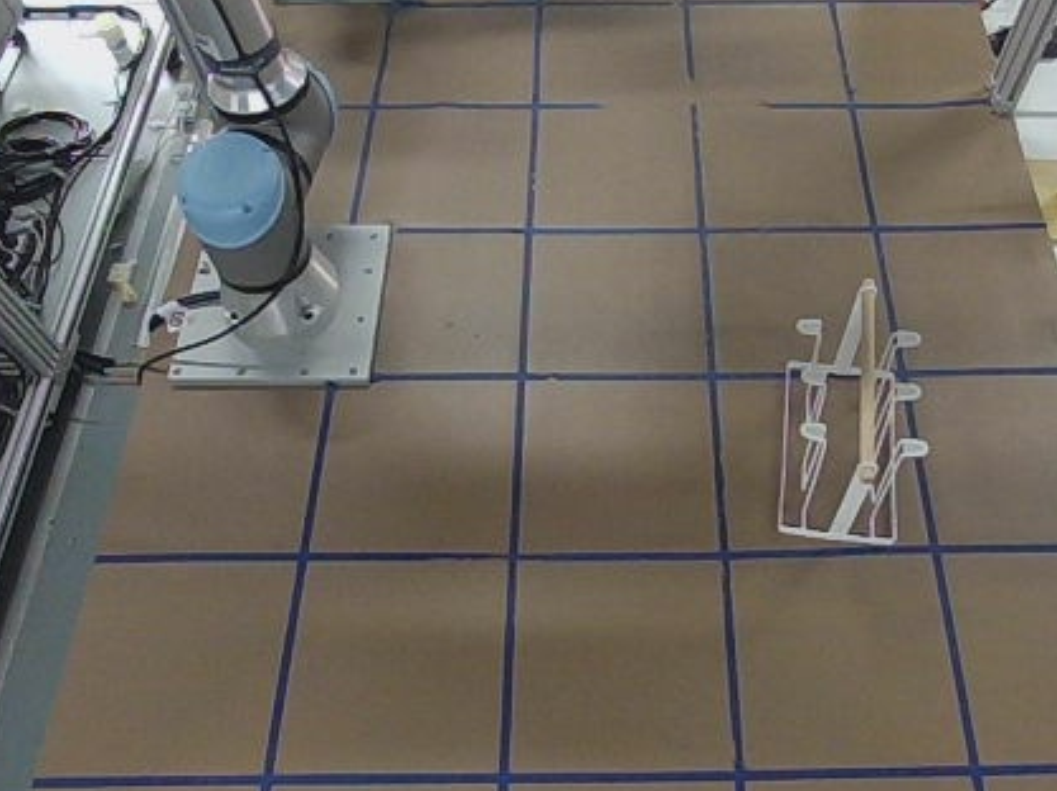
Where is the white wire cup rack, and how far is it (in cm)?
(840, 427), 113.8 cm
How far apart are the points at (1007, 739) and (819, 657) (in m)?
0.201
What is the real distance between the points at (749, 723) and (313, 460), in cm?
58.8
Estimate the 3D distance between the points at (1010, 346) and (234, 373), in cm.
98.3
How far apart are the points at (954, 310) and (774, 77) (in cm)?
48.8
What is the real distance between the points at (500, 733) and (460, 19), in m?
1.130
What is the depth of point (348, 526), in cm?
108.3
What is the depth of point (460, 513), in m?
1.089
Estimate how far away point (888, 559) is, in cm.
105.6
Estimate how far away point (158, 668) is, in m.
1.003
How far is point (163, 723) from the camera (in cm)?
97.5
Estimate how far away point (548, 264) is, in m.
1.269
